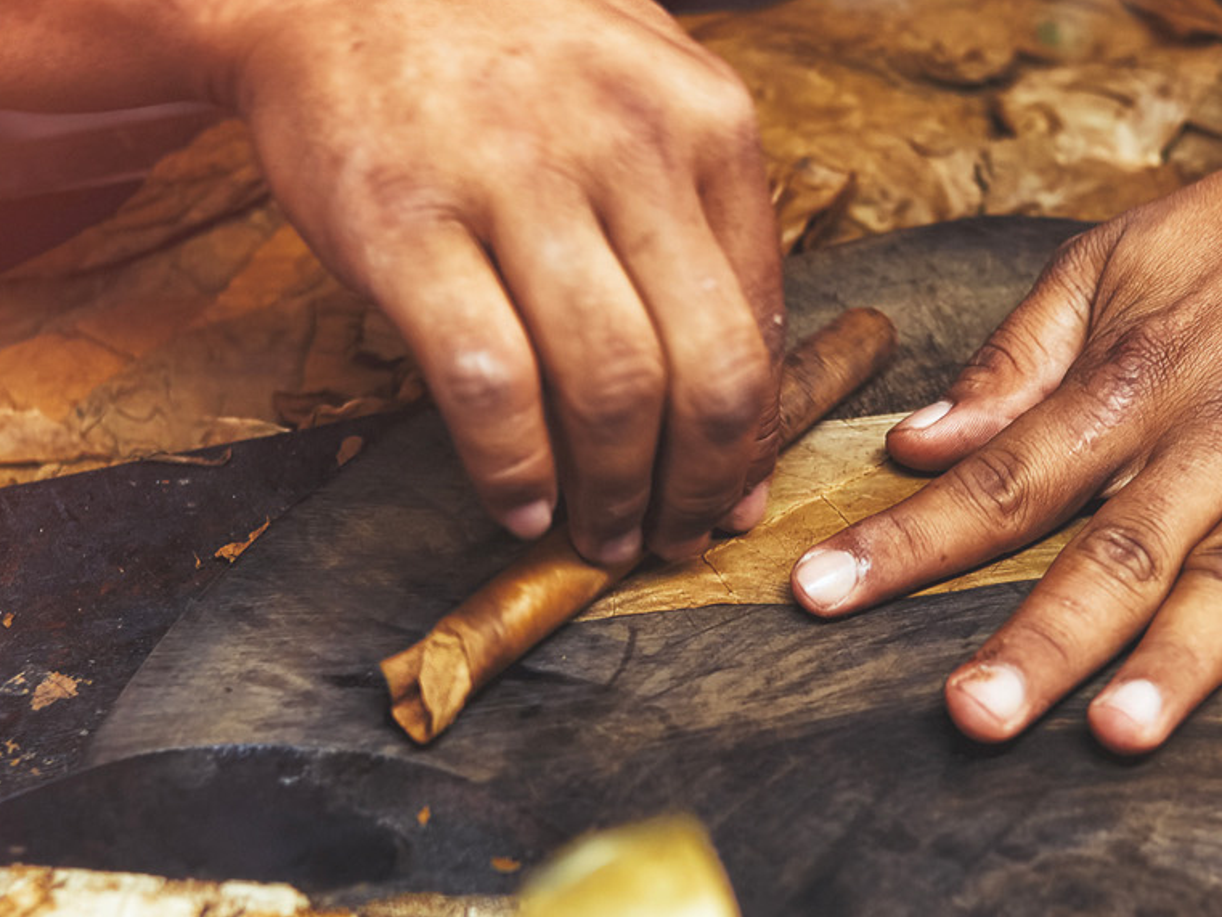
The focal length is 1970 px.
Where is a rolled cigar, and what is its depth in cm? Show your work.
Position in the image: (578, 582)
Opposite edges: (394, 713), (890, 321)
Span in the image = sqrt((890 - 394)^2 + (713 - 321)^2) = 632 px
True span ≈ 14.0 cm
Distance = focal length * true span / span in the image = 1970 * 14.0 / 632 = 43.6 cm
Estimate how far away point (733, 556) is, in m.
0.467
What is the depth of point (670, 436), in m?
0.425
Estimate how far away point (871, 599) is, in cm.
45.1
